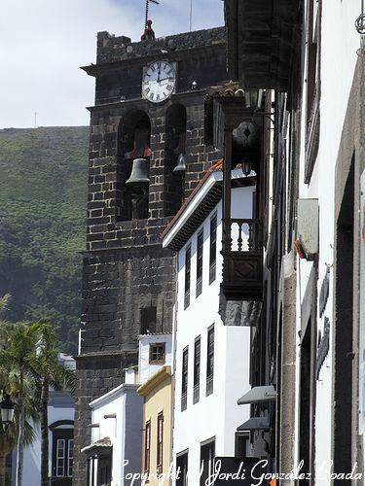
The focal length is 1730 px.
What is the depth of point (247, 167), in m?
26.34
